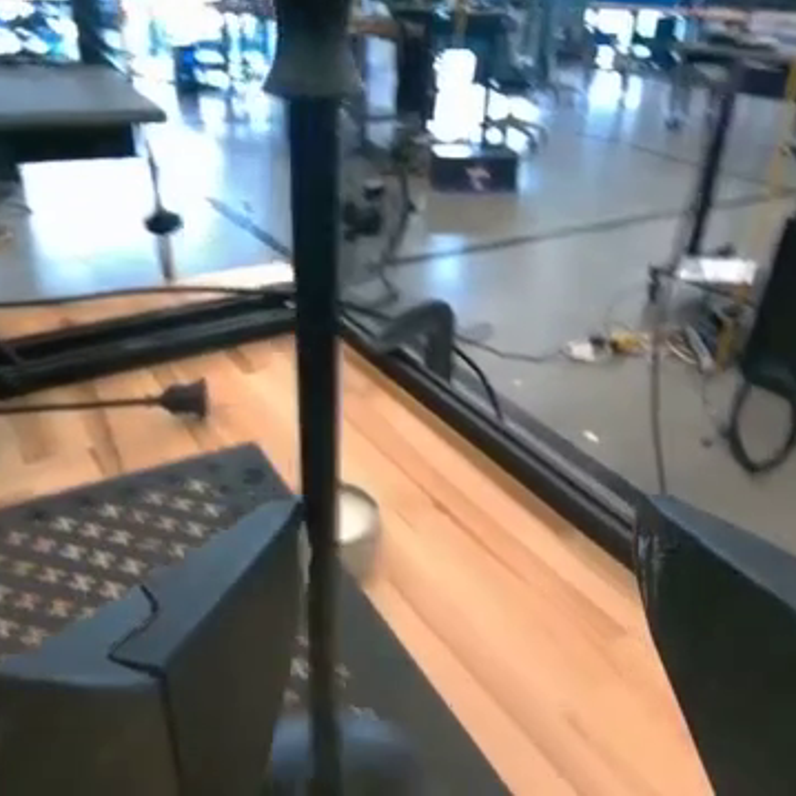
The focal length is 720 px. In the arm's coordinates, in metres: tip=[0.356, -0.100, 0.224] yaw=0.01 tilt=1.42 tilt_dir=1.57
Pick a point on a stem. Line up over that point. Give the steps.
Stem: at (315, 477)
Spot straight below the gripper: below the image
Gap right in the image ~ -0.025 m
Gap up in the image ~ 0.001 m
Image right, in the arm's axes = (cos(yaw), sin(yaw)) = (cos(0.01), sin(0.01)) = (1.000, 0.010)
Image up, in the arm's axes = (-sin(yaw), cos(yaw)) = (-0.010, 1.000)
Move = gap right * image right + gap up * image up = -0.025 * (1.000, 0.010) + 0.001 * (-0.010, 1.000) = (-0.025, 0.001) m
Goal = tip + move = (0.356, -0.100) + (-0.025, 0.001) = (0.331, -0.099) m
Length of the move = sqrt((-0.025)**2 + 0.001**2) = 0.025 m
Lined up before the move (within 0.02 m)? 0.025 >= 0.02, so no
